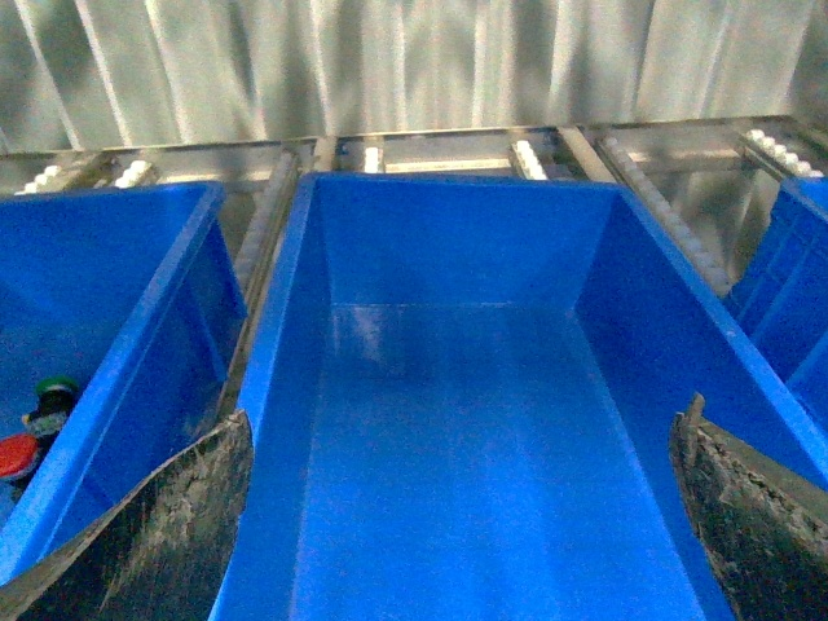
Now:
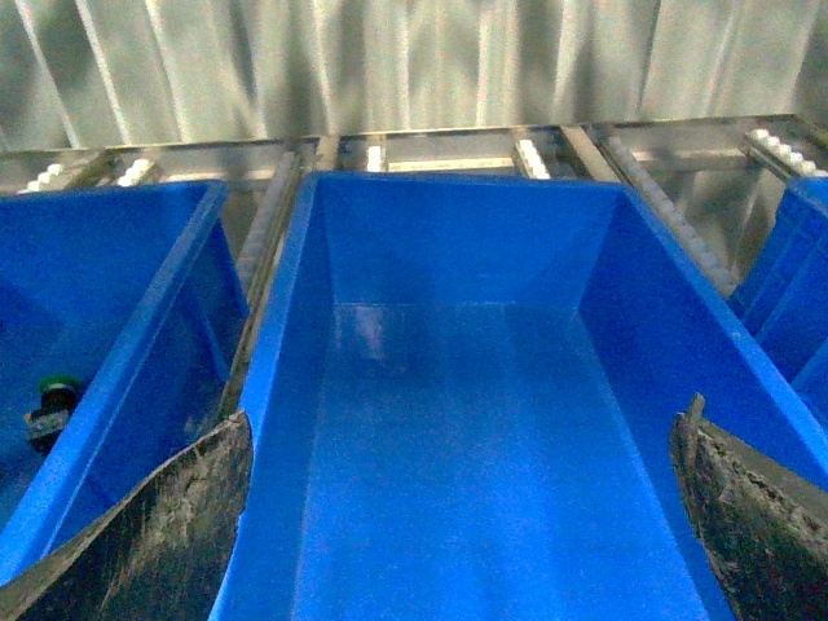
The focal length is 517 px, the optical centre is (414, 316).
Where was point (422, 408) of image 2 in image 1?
[420, 408]
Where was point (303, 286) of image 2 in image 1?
[300, 287]
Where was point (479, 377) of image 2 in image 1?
[476, 377]
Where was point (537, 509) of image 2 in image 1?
[534, 508]
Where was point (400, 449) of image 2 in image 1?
[398, 449]
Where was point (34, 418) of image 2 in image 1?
[32, 419]
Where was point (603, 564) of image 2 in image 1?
[600, 563]
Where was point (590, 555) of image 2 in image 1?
[587, 554]
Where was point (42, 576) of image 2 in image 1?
on the gripper
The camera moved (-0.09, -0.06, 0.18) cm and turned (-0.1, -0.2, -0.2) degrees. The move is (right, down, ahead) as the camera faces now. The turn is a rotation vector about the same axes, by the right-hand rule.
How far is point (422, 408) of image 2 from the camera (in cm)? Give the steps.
Same point in image 1: (420, 408)
Lens distortion: small
Corrected for the turn = (420, 408) rotated by (0.1, 0.2, 0.2) degrees = (421, 407)
Shift in x = 421 - 422 = -1 px, too small to triangulate
Depth by eye ≈ 53.7 cm
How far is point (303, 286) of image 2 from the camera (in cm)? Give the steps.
Same point in image 1: (300, 287)
Lens distortion: small
Corrected for the turn = (300, 287) rotated by (0.1, 0.2, 0.2) degrees = (302, 286)
Shift in x = 302 - 303 = -1 px, too small to triangulate
Depth by eye ≈ 46.5 cm
